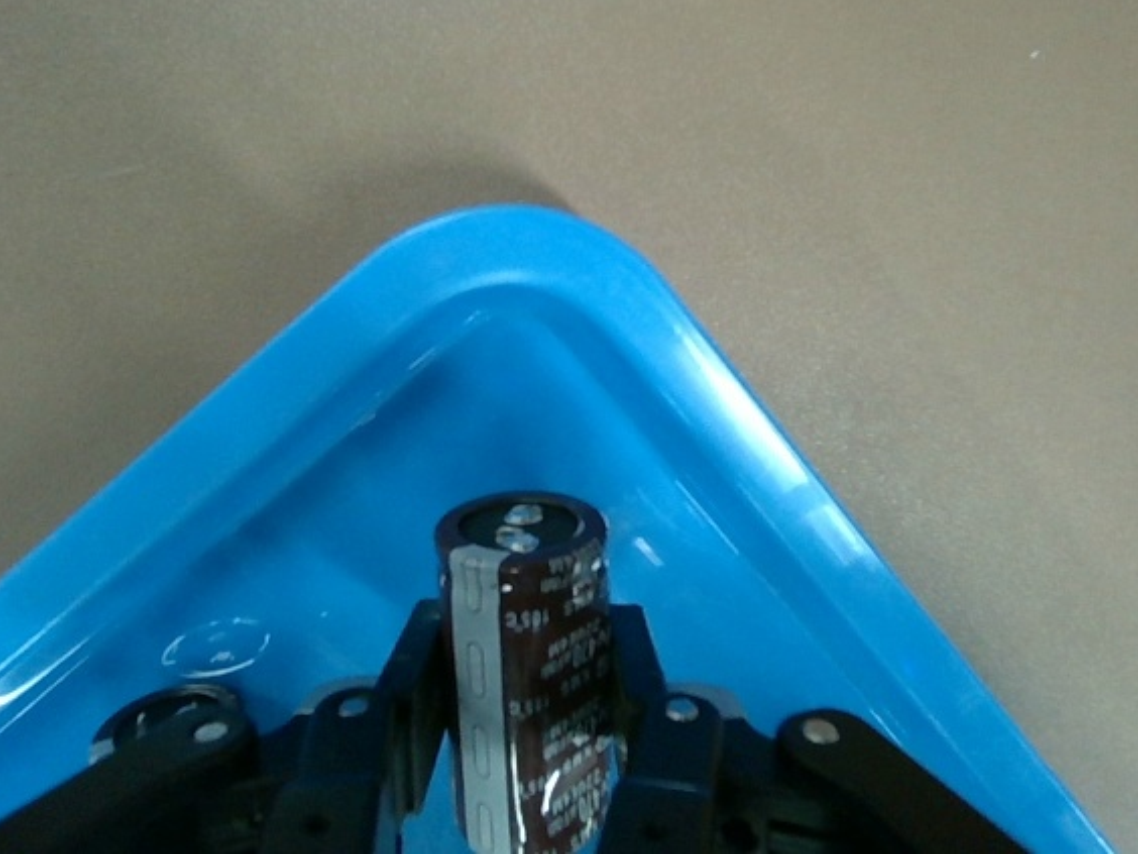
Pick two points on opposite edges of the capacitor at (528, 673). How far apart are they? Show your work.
Real size ~ 2.7 cm
Edge pixels: (454, 676), (611, 670)
Size in pixels = sqrt((611 - 454)**2 + (676 - 670)**2) = 157 px
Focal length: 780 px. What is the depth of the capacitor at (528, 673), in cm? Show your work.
Distance from the camera = focal length * real size / size in pixels = 780 * 2.7 / 157 = 13.4 cm
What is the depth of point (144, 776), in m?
0.099
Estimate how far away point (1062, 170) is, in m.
0.169
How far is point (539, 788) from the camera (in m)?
0.130
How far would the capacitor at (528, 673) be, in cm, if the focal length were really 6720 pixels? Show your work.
Distance from the camera = focal length * real size / size in pixels = 6720 * 2.7 / 157 = 115.6 cm
